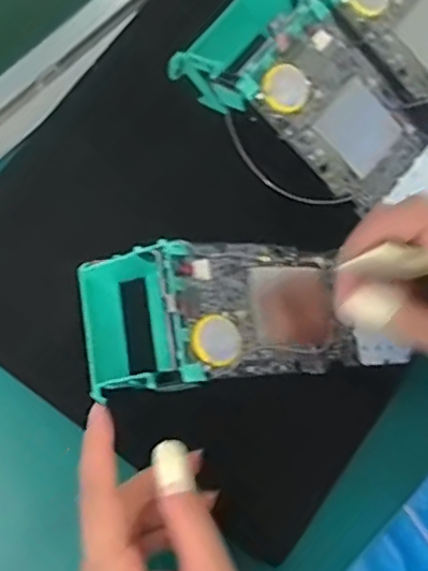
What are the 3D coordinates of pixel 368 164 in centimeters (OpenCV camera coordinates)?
(8.4, -6.6, 36.7)

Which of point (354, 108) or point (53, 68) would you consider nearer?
point (354, 108)

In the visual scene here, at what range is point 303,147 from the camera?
1.163ft

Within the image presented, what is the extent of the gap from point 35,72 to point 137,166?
0.296 ft

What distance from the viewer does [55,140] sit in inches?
15.45

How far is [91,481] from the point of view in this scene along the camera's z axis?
0.850 feet

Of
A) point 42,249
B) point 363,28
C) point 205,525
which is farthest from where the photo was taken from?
point 42,249

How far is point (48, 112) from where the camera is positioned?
1.265 feet

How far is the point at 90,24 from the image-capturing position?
1.403 feet

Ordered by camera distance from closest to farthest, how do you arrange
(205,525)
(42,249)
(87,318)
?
(205,525) → (87,318) → (42,249)

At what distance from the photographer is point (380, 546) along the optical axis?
1.298 ft

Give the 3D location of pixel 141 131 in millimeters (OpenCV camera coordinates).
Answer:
(-45, -95, 408)

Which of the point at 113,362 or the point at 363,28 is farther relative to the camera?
the point at 363,28

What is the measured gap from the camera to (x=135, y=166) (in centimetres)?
41.3

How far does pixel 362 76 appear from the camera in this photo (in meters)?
0.37

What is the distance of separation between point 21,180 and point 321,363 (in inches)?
8.28

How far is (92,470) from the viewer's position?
10.35 inches

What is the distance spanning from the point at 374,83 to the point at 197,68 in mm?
97

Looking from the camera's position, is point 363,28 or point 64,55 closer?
point 363,28

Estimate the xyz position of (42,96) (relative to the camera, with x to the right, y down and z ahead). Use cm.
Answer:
(-10.4, -11.4, 39.8)

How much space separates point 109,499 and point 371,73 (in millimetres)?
264

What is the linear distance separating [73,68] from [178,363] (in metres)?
0.21

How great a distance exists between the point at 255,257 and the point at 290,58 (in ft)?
0.35
